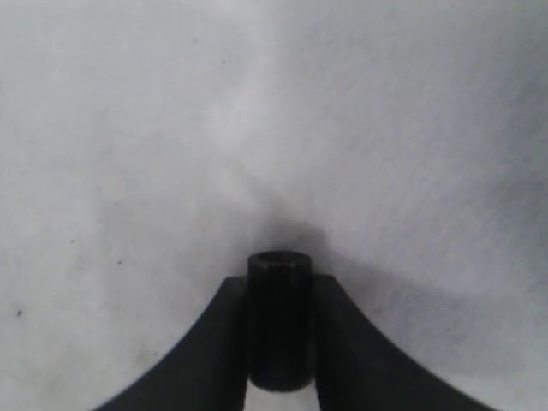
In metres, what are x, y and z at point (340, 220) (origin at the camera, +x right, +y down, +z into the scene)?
(0.019, 0.010, 0.124)

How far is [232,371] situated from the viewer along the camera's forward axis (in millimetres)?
82

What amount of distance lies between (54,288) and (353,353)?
0.102m

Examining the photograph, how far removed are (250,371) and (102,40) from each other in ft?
0.343

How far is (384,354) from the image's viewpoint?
76 millimetres

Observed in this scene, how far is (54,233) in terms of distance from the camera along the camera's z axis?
0.134m

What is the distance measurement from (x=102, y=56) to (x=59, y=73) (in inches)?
0.57

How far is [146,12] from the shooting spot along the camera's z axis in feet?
0.417

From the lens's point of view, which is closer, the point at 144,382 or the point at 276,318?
the point at 144,382

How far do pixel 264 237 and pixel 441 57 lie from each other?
0.236 ft

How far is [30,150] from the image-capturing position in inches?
5.26

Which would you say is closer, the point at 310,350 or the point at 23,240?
the point at 310,350

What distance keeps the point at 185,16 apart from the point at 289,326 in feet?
0.305

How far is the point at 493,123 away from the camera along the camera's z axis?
0.119 m

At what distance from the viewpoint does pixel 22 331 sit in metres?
0.137

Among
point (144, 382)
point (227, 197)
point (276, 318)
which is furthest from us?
point (227, 197)

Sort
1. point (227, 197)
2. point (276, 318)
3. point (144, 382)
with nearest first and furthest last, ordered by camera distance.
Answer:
point (144, 382) → point (276, 318) → point (227, 197)

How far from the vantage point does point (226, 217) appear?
0.128 meters

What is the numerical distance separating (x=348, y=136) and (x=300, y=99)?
18mm

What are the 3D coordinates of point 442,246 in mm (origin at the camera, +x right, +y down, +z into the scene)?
(48, 17, 122)

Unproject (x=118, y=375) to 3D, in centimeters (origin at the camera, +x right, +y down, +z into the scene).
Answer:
(-4.9, 5.9, 13.5)

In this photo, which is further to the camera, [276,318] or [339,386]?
[276,318]

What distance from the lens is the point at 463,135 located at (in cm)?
12.0
